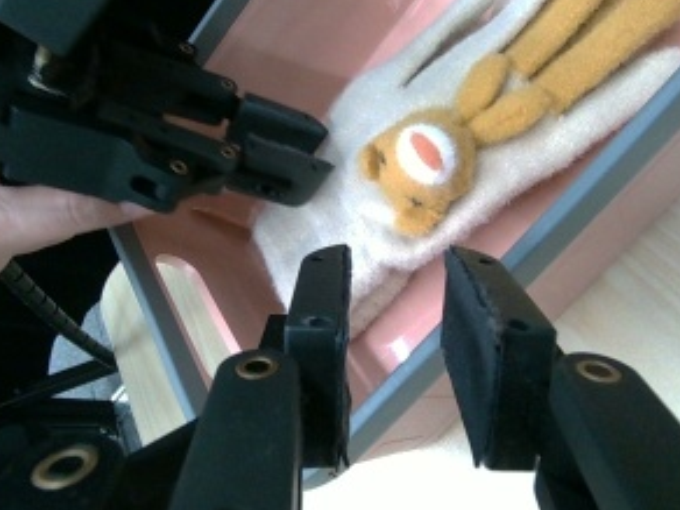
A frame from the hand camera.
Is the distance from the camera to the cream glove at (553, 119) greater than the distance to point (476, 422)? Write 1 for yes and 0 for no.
1
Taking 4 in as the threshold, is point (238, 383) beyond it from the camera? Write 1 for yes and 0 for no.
0
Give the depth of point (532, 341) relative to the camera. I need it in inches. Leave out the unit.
2.8
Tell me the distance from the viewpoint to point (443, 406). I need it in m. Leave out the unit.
0.173
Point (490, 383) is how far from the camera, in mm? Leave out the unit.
75
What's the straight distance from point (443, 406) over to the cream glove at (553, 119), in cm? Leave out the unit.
11.1
